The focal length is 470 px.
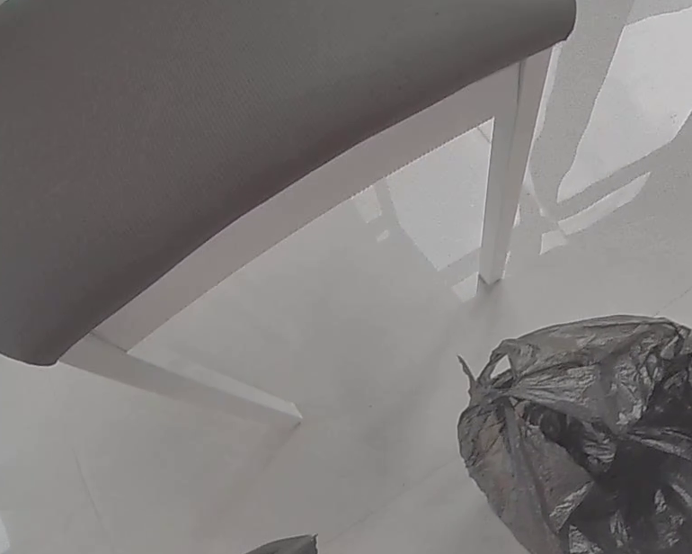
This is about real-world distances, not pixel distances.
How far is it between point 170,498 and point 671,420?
630mm

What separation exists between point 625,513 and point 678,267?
1.320 ft

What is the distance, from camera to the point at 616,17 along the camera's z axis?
79.1 cm

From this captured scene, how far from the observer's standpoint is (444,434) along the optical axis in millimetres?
563

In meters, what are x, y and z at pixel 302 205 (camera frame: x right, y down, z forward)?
(-0.026, -0.042, 0.283)

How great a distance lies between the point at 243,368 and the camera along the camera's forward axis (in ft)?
2.16

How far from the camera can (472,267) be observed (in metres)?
0.64

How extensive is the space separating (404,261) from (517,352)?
34.2 cm

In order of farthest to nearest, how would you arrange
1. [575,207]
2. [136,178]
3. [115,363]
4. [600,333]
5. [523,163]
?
[575,207] → [523,163] → [600,333] → [115,363] → [136,178]

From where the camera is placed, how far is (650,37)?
0.76 metres

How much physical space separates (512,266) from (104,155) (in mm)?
533

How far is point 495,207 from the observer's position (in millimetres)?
451

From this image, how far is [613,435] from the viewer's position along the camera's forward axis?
296 millimetres

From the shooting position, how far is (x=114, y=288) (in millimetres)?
219

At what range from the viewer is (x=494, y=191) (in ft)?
1.41

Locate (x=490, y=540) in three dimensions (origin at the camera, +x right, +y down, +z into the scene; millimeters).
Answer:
(158, 324, 500)

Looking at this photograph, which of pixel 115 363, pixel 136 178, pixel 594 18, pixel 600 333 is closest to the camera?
pixel 136 178

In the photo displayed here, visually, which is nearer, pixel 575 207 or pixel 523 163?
pixel 523 163

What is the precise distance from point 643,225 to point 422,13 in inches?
22.12

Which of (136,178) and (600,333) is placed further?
(600,333)

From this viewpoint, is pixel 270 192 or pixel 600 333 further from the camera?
pixel 600 333

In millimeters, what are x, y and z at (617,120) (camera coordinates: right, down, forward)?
(446, -284, 690)

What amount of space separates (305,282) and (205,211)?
46.8 centimetres
